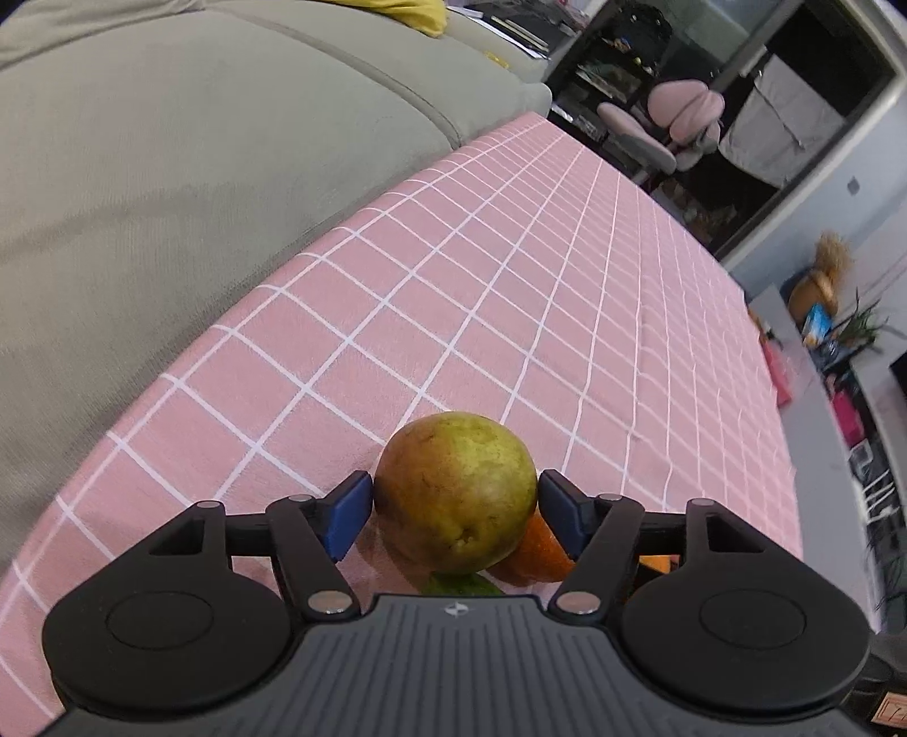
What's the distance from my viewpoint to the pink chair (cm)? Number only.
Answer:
167.7
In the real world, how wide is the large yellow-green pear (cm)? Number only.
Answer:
5.4
